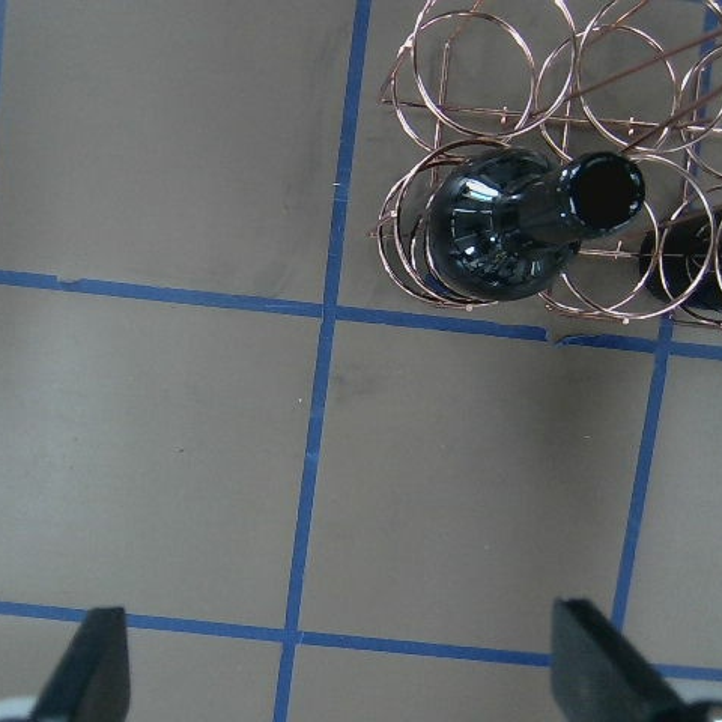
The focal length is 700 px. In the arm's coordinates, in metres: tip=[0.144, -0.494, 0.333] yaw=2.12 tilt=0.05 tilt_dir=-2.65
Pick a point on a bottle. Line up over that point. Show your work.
Bottle: at (512, 217)
Spot straight below the gripper: (300, 420)
Offset right in the image ≈ 0.085 m
Offset up in the image ≈ 0.112 m
Image right, in the arm's axes = (cos(yaw), sin(yaw)) = (cos(2.12), sin(2.12)) = (-0.522, 0.853)
Image up, in the arm's axes = (-sin(yaw), cos(yaw)) = (-0.853, -0.522)
Move = offset right × image right + offset up × image up = 0.085 × (-0.522, 0.853) + 0.112 × (-0.853, -0.522) = (-0.140, 0.014) m
Goal = tip + move = (0.144, -0.494) + (-0.140, 0.014) = (0.004, -0.480) m
Distance to move = √((-0.140)² + 0.014²) = 0.141 m
Lined up to begin with (within 0.02 m)? 0.141 ≥ 0.02, so no
